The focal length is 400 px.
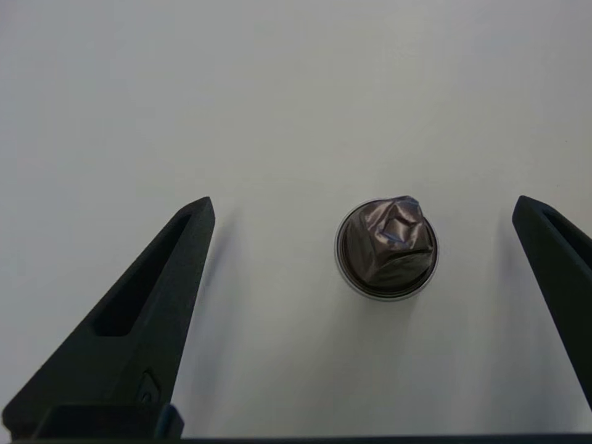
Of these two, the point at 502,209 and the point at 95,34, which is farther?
the point at 95,34

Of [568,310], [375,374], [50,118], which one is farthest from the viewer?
[50,118]

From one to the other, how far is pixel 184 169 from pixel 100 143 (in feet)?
0.127

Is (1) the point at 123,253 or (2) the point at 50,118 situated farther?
(2) the point at 50,118

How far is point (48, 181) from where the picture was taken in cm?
17.2

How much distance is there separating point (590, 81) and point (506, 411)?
0.446 ft

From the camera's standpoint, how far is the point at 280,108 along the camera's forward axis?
0.550 ft

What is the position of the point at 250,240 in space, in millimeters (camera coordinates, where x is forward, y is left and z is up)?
(153, 17, -7)

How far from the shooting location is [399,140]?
15.7 centimetres

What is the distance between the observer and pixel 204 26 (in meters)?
0.184

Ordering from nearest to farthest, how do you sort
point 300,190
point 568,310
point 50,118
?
1. point 568,310
2. point 300,190
3. point 50,118

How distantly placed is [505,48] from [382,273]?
0.117 metres

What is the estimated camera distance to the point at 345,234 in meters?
0.144

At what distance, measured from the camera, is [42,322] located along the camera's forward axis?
0.510 ft

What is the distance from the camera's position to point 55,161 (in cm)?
17.4

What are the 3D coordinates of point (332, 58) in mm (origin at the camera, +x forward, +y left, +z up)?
(171, -16, 70)

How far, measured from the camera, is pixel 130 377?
0.234ft

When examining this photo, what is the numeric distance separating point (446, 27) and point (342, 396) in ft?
0.516

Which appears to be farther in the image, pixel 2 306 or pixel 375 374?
pixel 2 306

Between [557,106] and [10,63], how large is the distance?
0.778ft

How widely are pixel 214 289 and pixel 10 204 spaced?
0.303 ft

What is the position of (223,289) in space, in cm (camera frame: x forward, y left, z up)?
(15.0, 2.6, -2.5)

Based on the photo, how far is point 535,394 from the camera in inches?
4.92
